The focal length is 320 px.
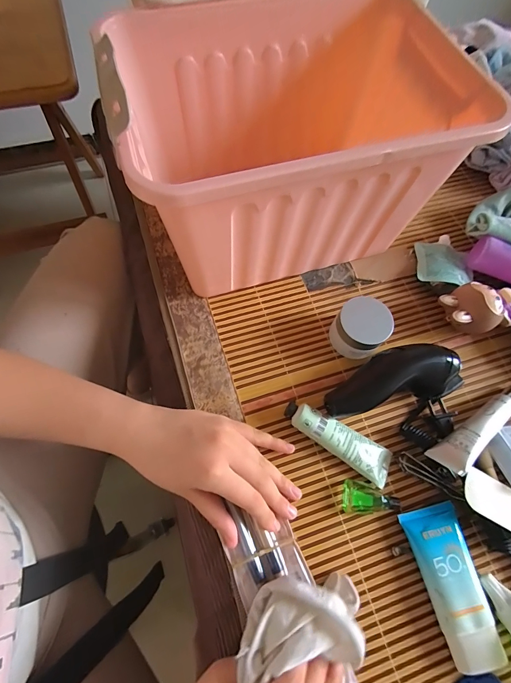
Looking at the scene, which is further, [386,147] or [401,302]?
[401,302]

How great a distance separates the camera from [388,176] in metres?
0.267

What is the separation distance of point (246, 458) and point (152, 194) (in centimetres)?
21.0

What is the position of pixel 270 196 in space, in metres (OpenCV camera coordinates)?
(0.011, -0.106, 0.238)

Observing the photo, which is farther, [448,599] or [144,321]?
[144,321]

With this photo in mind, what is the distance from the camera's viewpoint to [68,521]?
0.385m

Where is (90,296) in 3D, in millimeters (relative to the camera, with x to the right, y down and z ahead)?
(-199, -53, 390)

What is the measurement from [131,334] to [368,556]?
36.9 centimetres

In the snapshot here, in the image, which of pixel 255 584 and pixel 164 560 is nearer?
pixel 255 584

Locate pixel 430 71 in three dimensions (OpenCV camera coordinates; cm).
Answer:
(17.0, -26.1, 31.8)

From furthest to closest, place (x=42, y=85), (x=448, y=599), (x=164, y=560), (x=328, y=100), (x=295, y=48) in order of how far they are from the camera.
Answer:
1. (x=164, y=560)
2. (x=42, y=85)
3. (x=328, y=100)
4. (x=295, y=48)
5. (x=448, y=599)

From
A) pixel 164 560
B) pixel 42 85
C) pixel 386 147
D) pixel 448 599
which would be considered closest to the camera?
pixel 386 147

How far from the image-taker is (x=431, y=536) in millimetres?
282

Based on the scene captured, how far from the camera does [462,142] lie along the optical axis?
9.35 inches

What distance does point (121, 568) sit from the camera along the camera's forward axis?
1.656 feet

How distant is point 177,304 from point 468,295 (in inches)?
12.19

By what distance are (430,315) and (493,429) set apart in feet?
0.446

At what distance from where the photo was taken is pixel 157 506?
842mm

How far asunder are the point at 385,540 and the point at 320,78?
475 mm

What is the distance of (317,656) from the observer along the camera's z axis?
0.233 metres

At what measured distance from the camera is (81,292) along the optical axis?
386 millimetres

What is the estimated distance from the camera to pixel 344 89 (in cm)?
36.7

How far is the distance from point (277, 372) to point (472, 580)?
0.240m
